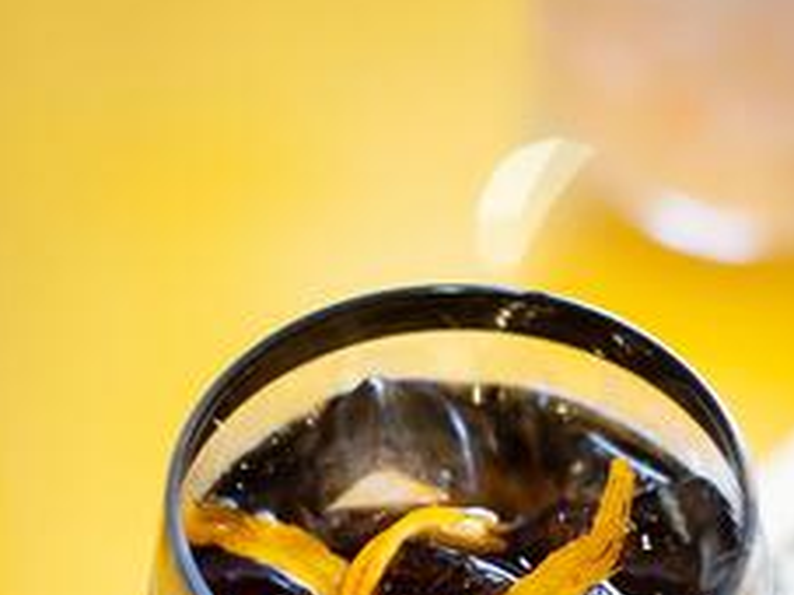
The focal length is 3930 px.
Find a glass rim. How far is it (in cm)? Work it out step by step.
Position in the image: (438, 320)
Edge pixels: (180, 439), (697, 376)
Size in pixels = sqrt((697 - 180)**2 + (439 - 376)**2) = 521 px
Physical size ~ 6.9 cm
Distance from the camera = focal length * physical size / size in pixels = 3930 * 6.9 / 521 = 52.0 cm
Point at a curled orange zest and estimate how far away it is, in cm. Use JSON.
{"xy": [550, 589], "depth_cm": 49.8}
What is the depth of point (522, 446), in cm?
53.4
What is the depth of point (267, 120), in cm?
68.3
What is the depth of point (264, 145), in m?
0.680
